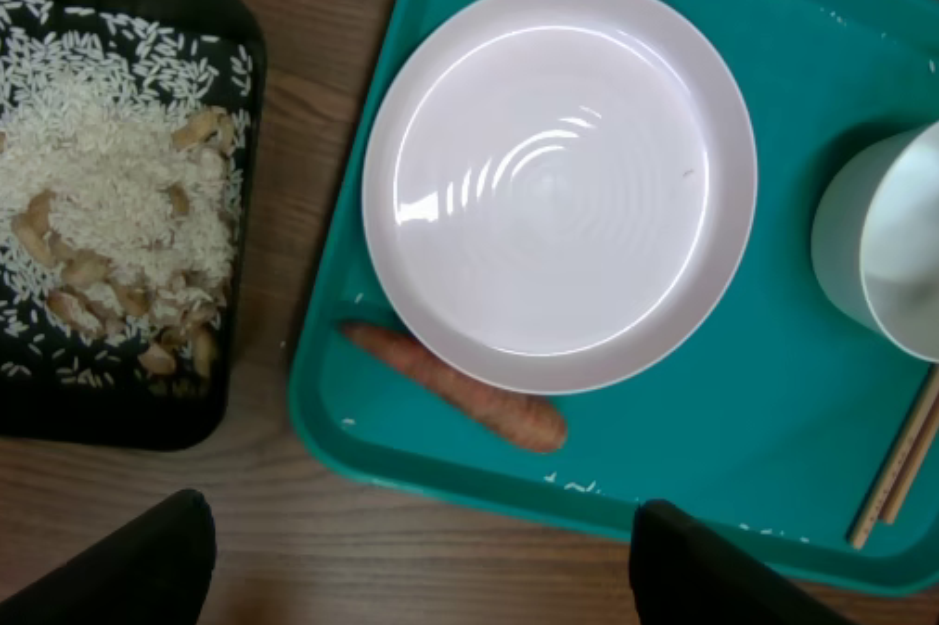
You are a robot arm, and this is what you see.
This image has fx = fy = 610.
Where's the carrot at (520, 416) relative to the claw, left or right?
Right!
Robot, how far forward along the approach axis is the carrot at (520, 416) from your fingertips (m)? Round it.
Still 0.17 m.
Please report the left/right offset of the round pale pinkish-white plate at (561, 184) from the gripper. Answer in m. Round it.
Should be 0.07 m to the right.
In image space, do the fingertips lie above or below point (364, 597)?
The fingertips appear above point (364, 597) in the picture.
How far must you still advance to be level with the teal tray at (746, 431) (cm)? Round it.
20 cm or so.
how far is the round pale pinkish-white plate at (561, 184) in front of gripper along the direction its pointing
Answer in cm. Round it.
About 22 cm, forward only.
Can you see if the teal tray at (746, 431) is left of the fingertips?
No
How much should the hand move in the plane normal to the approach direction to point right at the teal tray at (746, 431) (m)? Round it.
Shift 0.18 m to the right and 0.14 m down.
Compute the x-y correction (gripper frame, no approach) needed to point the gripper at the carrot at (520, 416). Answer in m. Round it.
In gripper coordinates, pointing the fingers straight at the carrot at (520, 416) calls for a shift of 0.05 m to the right and 0.10 m down.
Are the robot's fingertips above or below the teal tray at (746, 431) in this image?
The robot's fingertips appear below the teal tray at (746, 431) in the image.
